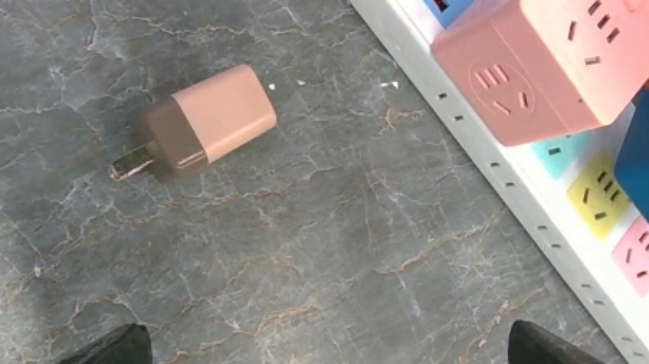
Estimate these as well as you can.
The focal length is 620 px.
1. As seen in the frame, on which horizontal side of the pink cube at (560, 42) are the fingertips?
left
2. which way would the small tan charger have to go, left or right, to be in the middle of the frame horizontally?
right
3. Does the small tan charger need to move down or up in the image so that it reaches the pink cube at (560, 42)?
up
